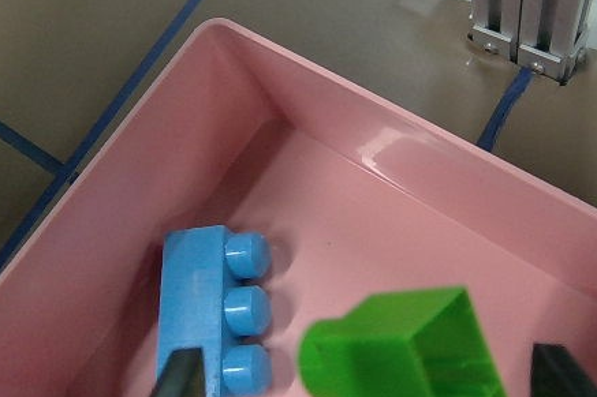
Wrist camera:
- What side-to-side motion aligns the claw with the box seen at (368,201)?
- Right 1.8 centimetres
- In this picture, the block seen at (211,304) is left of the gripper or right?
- Left
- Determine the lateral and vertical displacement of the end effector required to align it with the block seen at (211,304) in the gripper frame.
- Left 7.1 centimetres / down 5.4 centimetres
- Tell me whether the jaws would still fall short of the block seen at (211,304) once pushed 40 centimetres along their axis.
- No
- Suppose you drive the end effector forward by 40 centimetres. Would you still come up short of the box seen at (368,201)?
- No
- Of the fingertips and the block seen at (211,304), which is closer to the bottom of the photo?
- The fingertips
